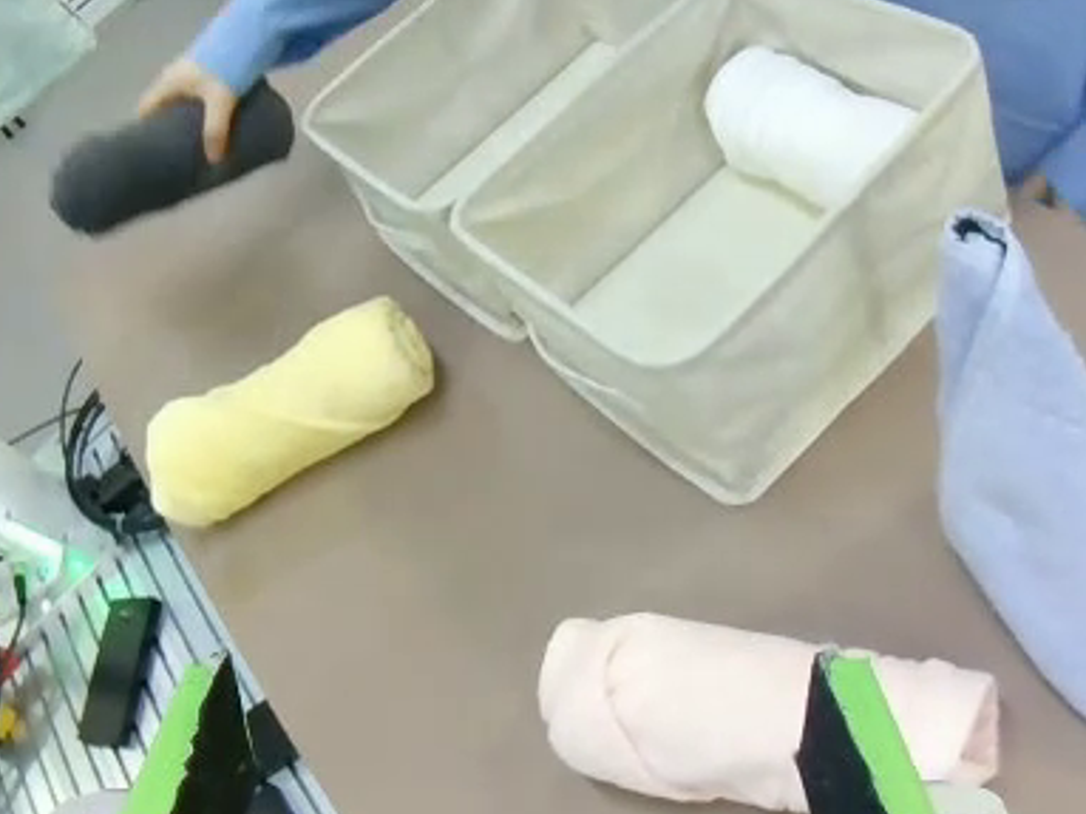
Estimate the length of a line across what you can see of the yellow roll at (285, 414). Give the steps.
Real size ≈ 7.5 cm
Opposite edges: (261, 370), (311, 462)
Apparent size = √((311 − 261)² + (462 − 370)²) = 105 px
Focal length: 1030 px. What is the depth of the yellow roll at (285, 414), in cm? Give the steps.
Depth = focal length × real size / apparent size = 1030 × 7.5 / 105 = 73.6 cm
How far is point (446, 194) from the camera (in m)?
0.87
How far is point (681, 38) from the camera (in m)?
0.67
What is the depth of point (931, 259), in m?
0.58
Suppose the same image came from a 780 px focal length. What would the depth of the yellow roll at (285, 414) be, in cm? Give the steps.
Depth = focal length × real size / apparent size = 780 × 7.5 / 105 = 55.7 cm
